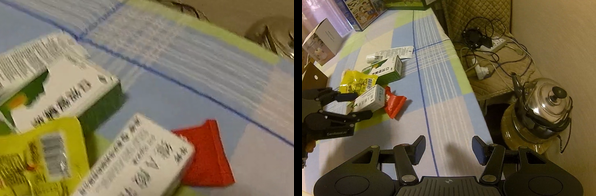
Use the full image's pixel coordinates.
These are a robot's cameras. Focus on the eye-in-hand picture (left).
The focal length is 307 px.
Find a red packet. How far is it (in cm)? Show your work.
Position in the image: (206, 155)
Opposite edges: (193, 126), (210, 187)
Apparent span = √((210 − 193)² + (187 − 126)²) = 63 px
Physical span ≈ 3.9 cm
Distance from the camera = focal length × physical span ÷ apparent span = 307 × 3.9 ÷ 63 = 19.0 cm
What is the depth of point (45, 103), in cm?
19.8
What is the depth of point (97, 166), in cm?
15.5
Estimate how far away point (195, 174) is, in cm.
17.4
